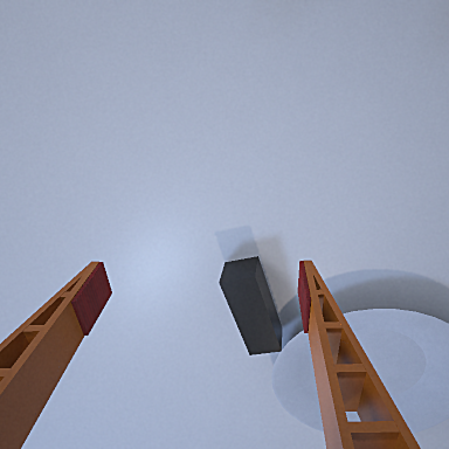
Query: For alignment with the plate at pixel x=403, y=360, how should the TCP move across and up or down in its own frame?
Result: right 0.159 m; down 0.172 m
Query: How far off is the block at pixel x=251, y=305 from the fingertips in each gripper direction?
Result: right 0.018 m; down 0.091 m; forward 0.077 m
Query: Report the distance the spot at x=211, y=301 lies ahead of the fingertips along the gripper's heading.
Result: 0.106 m
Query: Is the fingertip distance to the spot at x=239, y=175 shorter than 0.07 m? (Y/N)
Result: N
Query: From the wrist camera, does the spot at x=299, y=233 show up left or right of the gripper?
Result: right
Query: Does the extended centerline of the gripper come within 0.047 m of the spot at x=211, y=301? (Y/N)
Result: N
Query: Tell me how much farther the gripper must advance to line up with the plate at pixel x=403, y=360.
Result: 0.087 m
